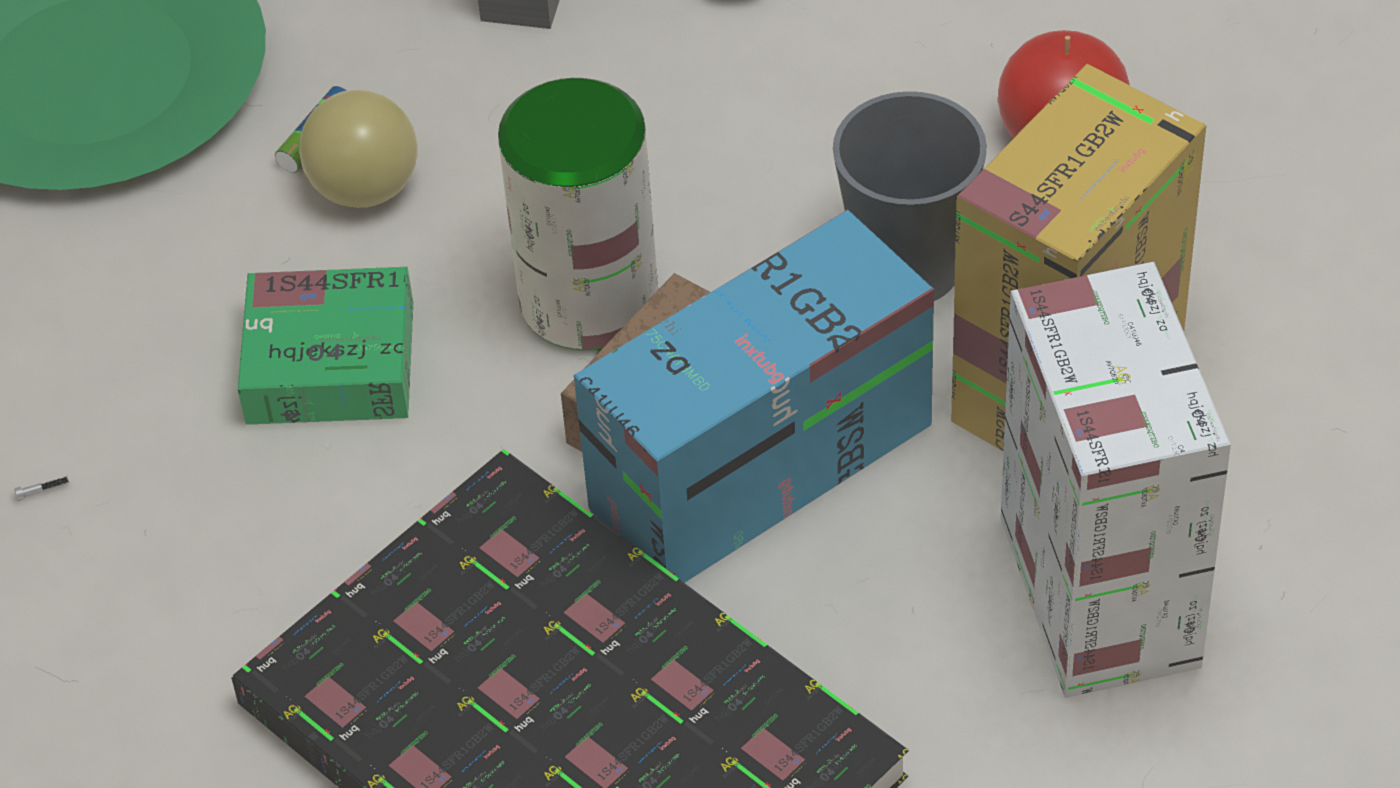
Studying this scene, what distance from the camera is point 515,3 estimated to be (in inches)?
67.42

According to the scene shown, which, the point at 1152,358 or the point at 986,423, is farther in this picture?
the point at 986,423

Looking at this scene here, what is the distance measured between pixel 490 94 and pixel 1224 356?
1.286 ft

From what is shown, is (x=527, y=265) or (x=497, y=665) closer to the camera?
(x=497, y=665)

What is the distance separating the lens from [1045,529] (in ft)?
4.67

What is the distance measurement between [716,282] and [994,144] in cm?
16.0

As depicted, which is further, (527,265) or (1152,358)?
(527,265)

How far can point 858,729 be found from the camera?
142.7 cm

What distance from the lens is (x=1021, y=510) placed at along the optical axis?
57.74 inches

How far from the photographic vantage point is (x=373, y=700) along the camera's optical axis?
144.6cm

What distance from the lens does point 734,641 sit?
1457mm

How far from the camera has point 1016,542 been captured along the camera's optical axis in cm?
149.2

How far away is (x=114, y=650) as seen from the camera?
1.49 metres

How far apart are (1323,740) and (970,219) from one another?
0.874 ft

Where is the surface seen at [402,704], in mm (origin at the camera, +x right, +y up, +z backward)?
(-126, -132, -1444)

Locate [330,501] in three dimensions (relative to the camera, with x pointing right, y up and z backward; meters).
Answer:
(-0.168, -0.049, -1.540)

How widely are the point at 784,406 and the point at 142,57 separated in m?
0.44
